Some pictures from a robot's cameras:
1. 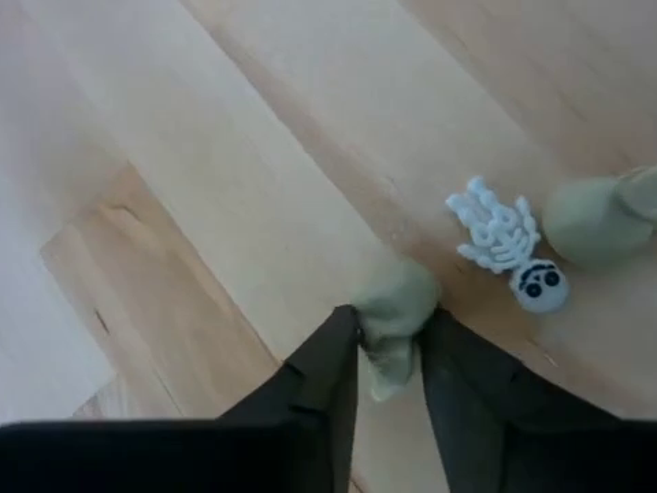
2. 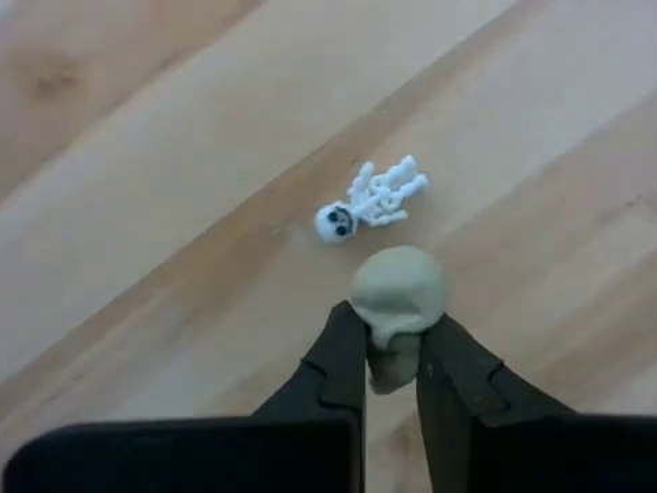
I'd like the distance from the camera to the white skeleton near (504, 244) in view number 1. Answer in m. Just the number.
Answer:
0.10
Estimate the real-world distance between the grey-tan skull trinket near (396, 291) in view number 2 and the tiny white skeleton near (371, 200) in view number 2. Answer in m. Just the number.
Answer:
0.04
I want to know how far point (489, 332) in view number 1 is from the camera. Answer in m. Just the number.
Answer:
0.11
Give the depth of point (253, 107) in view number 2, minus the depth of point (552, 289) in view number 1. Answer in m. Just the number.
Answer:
0.04
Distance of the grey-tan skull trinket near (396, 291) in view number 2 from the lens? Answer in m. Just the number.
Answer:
0.10
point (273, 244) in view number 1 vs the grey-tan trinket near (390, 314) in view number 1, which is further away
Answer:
point (273, 244) in view number 1
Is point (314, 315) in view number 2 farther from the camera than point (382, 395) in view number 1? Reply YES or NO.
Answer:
YES
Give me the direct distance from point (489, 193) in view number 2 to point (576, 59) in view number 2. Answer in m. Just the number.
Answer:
0.05
